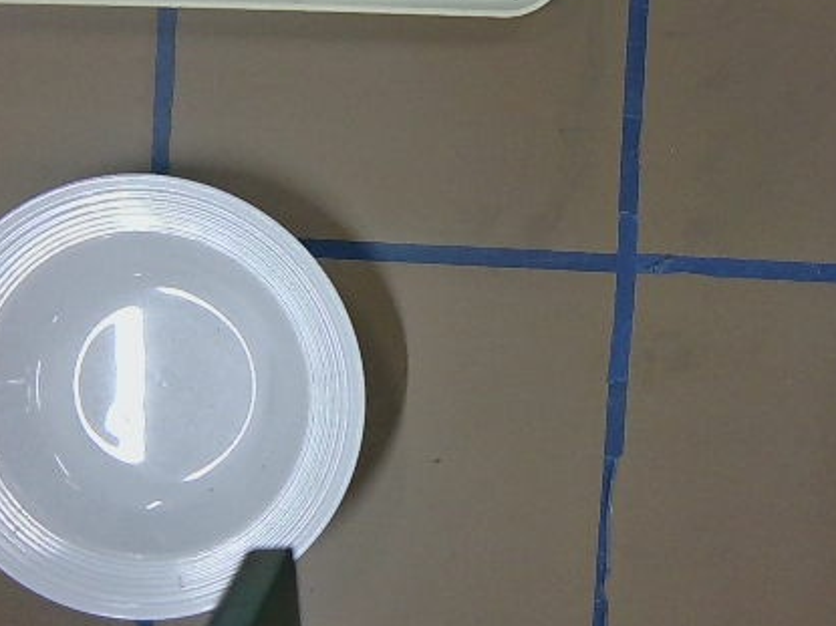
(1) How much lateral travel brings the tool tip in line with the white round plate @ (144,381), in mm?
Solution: 202 mm left
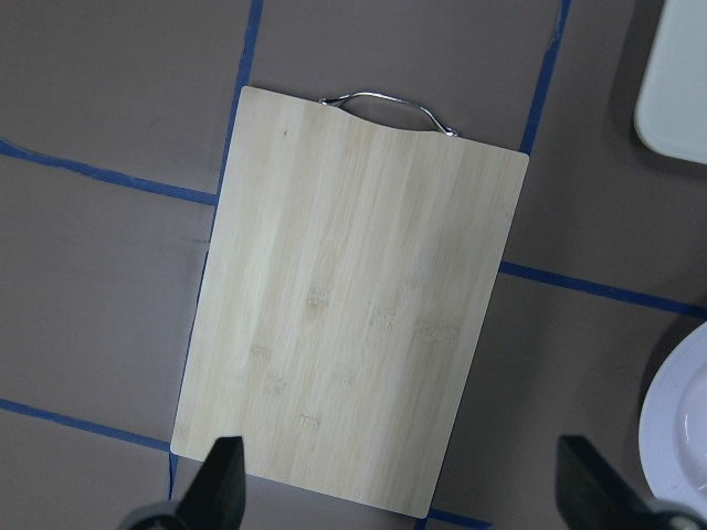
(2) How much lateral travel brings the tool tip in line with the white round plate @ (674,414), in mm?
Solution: 247 mm right
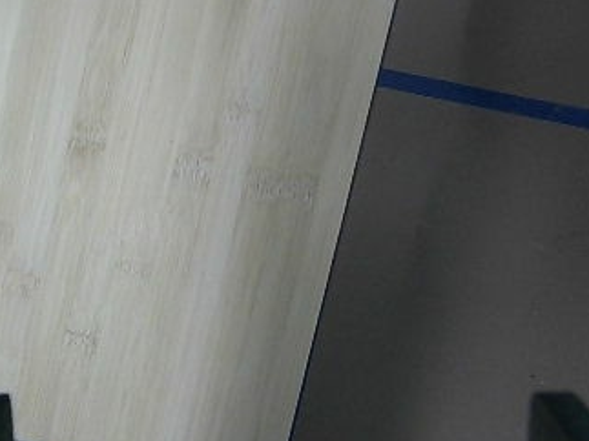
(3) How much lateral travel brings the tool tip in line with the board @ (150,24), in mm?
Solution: 39 mm left
